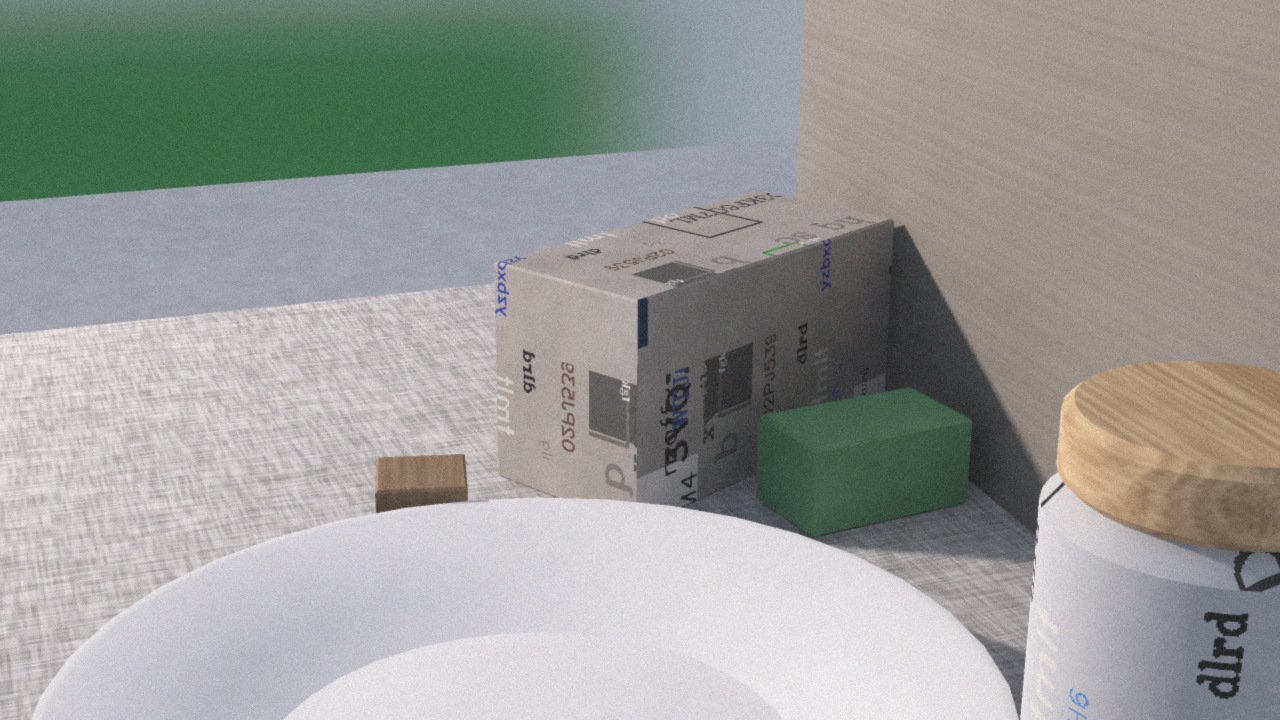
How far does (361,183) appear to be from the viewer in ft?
15.98

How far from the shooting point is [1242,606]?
0.29 m

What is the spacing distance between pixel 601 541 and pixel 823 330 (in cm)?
13.9

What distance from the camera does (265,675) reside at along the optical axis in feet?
1.48

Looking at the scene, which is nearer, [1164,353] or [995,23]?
[1164,353]

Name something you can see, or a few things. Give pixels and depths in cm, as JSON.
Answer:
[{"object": "block", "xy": [862, 460], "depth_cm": 55.0}]

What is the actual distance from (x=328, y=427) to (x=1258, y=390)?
38.7 centimetres

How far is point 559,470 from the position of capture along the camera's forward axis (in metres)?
0.57

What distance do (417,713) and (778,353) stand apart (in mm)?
202

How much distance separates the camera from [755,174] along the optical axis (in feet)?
16.40

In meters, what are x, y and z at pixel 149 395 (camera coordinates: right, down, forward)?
(-0.184, 0.013, 0.668)

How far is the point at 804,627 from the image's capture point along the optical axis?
18.48 inches

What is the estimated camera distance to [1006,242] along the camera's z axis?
0.56 m

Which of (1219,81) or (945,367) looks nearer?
(1219,81)

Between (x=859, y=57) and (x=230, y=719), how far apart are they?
344mm

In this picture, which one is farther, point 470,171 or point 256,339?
point 470,171

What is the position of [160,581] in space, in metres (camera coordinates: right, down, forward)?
(-0.140, 0.065, 0.521)

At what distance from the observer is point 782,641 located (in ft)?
1.53
